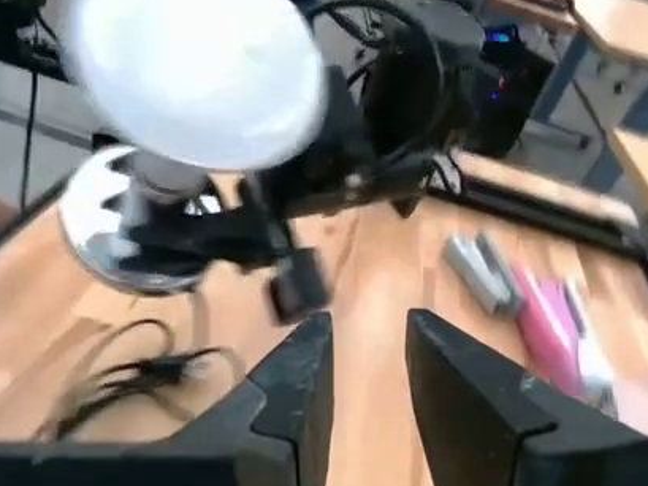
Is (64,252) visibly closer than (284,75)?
No

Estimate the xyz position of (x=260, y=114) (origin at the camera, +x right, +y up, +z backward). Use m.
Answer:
(-0.024, 0.049, -0.195)

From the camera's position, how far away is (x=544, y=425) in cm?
6.0

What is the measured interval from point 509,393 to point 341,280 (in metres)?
0.479

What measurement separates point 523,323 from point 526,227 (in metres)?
0.223

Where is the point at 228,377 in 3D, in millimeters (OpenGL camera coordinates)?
(-78, -111, -420)

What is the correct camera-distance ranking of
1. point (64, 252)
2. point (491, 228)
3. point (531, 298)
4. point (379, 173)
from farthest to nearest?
1. point (491, 228)
2. point (531, 298)
3. point (64, 252)
4. point (379, 173)

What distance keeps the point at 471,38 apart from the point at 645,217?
659 millimetres

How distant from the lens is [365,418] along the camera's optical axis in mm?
421

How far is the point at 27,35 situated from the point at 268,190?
0.666 metres

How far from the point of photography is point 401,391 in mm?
452

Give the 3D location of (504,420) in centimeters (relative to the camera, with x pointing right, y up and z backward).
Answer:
(2.2, -2.2, -6.2)

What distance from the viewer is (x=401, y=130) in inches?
12.48

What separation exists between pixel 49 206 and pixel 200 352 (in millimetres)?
242

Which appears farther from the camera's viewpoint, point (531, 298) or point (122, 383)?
point (531, 298)

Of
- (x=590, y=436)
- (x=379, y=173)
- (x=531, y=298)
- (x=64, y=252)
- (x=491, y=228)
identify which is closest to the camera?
(x=590, y=436)

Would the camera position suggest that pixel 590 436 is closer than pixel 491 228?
Yes

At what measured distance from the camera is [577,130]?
110.48 inches

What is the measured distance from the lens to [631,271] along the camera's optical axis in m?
0.701

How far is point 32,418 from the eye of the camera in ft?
1.160

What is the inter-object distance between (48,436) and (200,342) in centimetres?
13.4

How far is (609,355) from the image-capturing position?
0.553m

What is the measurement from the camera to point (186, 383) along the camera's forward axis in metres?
0.405
